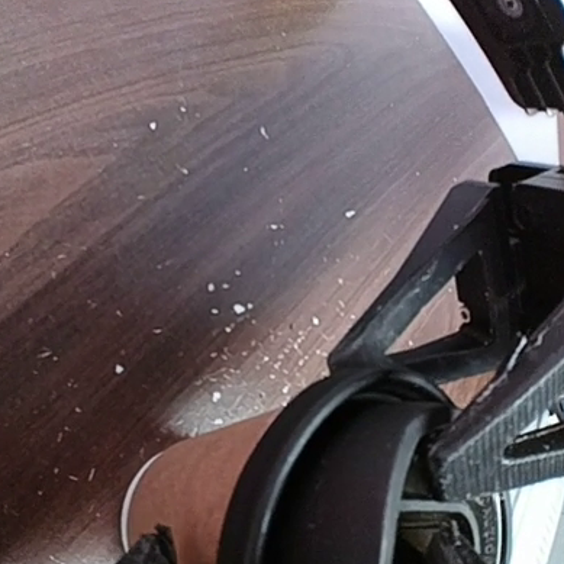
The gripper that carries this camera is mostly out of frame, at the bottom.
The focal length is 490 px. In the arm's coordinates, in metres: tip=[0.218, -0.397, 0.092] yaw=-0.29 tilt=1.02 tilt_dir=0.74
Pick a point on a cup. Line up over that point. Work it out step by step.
Cup: pixel (183, 489)
Spot straight below the gripper: (299, 557)
Offset right in the picture ~ -0.012 m
Offset up in the picture ~ 0.014 m
Picture right, in the arm's axes = (cos(yaw), sin(yaw)) = (cos(-0.29), sin(-0.29)) = (0.958, -0.286)
Picture up, in the arm's axes = (-sin(yaw), cos(yaw)) = (0.286, 0.958)
Move = offset right * picture right + offset up * picture up = -0.012 * (0.958, -0.286) + 0.014 * (0.286, 0.958) = (-0.007, 0.017) m
Goal = tip + move = (0.218, -0.397) + (-0.007, 0.017) = (0.211, -0.380) m
Length of the move = sqrt((-0.007)**2 + 0.017**2) = 0.018 m
Already lined up (within 0.02 m)? 0.018 < 0.02, so yes
